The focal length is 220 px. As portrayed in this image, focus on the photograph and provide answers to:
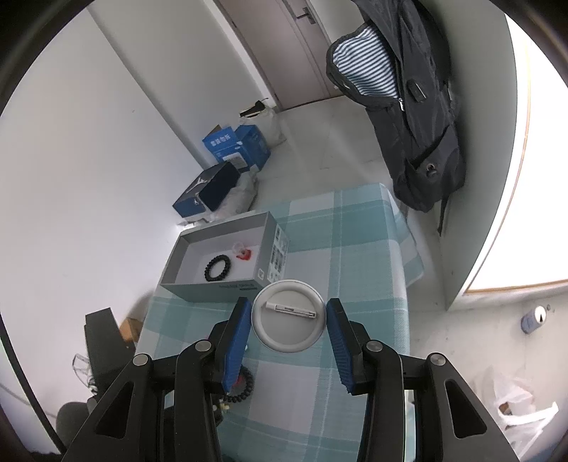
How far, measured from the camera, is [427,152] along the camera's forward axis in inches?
12.10

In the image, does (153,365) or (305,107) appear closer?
(153,365)

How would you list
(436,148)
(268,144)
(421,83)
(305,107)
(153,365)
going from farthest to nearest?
(305,107) → (268,144) → (436,148) → (421,83) → (153,365)

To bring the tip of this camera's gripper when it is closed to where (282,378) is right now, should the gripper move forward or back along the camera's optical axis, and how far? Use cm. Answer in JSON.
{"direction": "forward", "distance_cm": 7.8}

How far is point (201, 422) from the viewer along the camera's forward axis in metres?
0.041

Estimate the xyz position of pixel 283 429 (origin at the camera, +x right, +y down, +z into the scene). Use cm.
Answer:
(-0.7, 19.0, 16.8)

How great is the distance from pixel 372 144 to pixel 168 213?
1.246 m

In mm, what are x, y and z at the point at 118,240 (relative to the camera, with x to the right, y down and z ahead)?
(-852, -30, 839)

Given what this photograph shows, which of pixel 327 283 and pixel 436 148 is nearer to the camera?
pixel 327 283

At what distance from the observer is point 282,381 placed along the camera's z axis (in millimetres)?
205

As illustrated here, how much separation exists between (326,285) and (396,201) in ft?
2.353

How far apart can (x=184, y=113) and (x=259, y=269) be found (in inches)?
58.49

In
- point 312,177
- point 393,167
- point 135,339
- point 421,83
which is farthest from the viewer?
point 312,177

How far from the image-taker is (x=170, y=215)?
3.672 feet

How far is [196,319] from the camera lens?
0.308m

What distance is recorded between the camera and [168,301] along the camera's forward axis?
1.181 feet

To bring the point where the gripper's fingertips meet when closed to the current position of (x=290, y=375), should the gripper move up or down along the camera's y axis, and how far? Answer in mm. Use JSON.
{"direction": "down", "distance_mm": 101}

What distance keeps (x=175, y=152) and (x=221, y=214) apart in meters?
0.543

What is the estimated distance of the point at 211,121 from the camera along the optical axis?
4.541 feet

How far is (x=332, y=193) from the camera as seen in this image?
0.340 meters

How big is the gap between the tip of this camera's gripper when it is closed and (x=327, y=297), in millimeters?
124

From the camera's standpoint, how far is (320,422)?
0.532 ft

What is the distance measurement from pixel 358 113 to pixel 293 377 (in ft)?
5.964

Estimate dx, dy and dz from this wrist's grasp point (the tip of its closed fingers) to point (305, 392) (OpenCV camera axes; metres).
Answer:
(0.015, 0.113, 0.058)

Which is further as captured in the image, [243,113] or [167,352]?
[243,113]

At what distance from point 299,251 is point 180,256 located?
0.204m

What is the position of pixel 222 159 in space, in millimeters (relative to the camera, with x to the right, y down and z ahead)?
(-477, -610, 1407)
